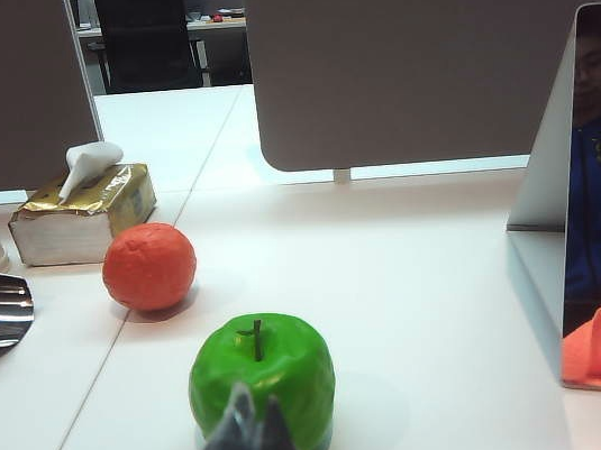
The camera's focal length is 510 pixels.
the orange ball at (151,266) → the spot at pixel (347,65) length: 33.8 centimeters
line length the tissue box at (82,212) to the green apple at (264,379): 31.7 centimeters
the tissue box at (82,212) z-depth: 48.8 centimeters
the green apple at (264,379) depth from viewpoint: 24.9 centimeters
the orange ball at (151,266) observed depth: 39.1 centimeters
depth offset the spot at pixel (235,18) relative to the spot at pixel (347,65): 299.8 centimeters
